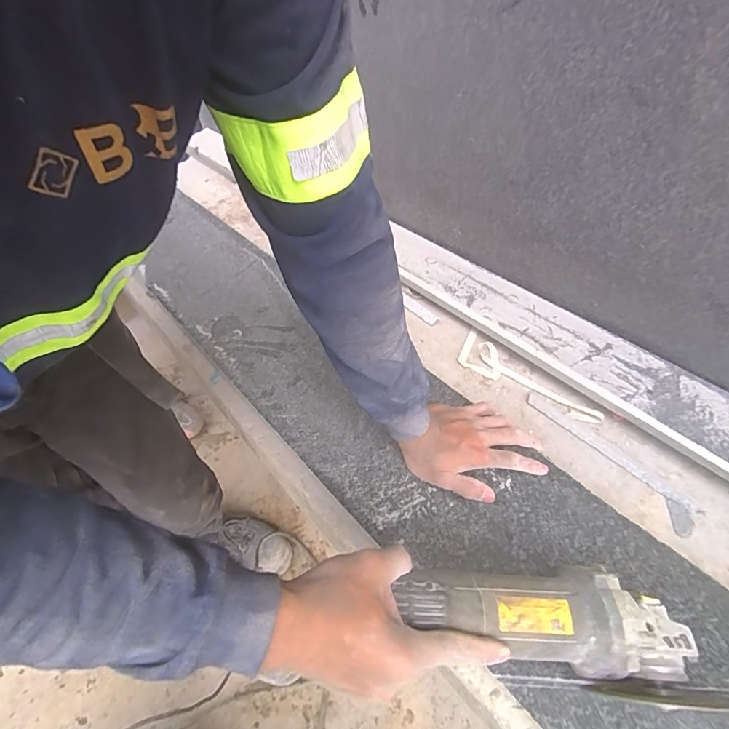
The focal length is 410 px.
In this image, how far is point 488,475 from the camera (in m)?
0.474

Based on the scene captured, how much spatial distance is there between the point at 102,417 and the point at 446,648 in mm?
449

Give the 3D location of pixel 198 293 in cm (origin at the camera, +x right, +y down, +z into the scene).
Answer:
(-30.0, -12.9, 74.4)

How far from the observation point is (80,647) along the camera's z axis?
22.0 cm

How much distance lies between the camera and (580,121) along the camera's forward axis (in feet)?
1.473

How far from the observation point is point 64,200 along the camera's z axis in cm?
22.2

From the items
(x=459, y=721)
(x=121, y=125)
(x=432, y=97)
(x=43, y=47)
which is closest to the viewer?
(x=43, y=47)

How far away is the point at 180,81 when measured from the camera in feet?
0.732

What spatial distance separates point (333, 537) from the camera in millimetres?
510

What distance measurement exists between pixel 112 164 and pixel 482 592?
1.233 feet

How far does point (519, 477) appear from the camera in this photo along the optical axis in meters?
0.468

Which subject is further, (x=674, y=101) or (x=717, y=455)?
(x=717, y=455)

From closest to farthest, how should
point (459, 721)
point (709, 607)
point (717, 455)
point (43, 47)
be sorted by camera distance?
1. point (43, 47)
2. point (709, 607)
3. point (717, 455)
4. point (459, 721)

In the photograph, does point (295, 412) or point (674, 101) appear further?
point (295, 412)

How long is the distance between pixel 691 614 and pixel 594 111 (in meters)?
0.503

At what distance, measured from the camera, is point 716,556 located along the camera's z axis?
0.434 meters

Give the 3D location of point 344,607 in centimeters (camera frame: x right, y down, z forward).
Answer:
(-1.3, 15.9, 26.9)

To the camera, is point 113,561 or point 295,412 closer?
point 113,561

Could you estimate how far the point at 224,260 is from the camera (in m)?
0.793

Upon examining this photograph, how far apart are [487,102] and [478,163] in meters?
0.076

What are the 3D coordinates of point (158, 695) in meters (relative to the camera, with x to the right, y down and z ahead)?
(-0.425, 0.686, 0.850)

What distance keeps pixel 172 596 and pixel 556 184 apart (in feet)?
1.864

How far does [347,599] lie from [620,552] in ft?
0.996
